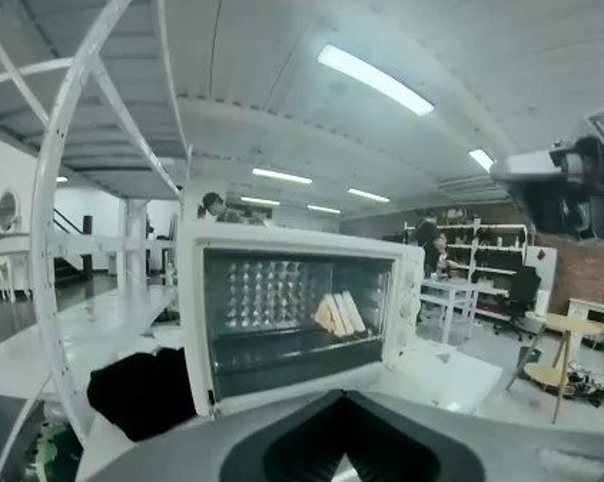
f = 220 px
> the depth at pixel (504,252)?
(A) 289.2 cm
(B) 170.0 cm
A
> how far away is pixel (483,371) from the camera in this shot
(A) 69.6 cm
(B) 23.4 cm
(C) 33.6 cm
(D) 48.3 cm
C
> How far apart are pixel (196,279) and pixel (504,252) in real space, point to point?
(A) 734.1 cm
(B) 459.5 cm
B
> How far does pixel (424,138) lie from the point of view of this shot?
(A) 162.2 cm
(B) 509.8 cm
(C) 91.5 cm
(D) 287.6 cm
D
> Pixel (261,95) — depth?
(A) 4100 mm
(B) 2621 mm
B
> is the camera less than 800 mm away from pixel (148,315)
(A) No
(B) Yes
A
